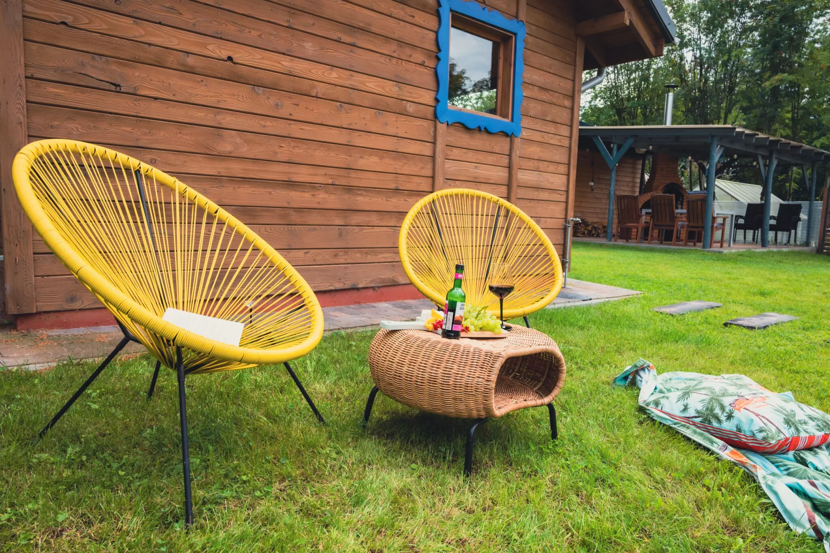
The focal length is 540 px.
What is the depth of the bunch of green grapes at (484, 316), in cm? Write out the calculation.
Edge pixels: (462, 322), (500, 322)
True span: about 14.4 cm
Apparent span = 500 - 462 = 38 px
Depth = focal length * true span / apparent span = 540 * 14.4 / 38 = 204.6 cm
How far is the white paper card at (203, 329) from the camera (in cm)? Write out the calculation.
Edge pixels: (162, 316), (241, 335)
True span: about 28.8 cm
Apparent span = sqrt((241 - 162)^2 + (335 - 316)^2) = 81 px
Depth = focal length * true span / apparent span = 540 * 28.8 / 81 = 192.0 cm
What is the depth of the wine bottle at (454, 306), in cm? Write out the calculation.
Edge pixels: (460, 264), (450, 338)
True span: about 27.2 cm
Apparent span = sqrt((460 - 450)^2 + (338 - 264)^2) = 75 px
Depth = focal length * true span / apparent span = 540 * 27.2 / 75 = 195.8 cm
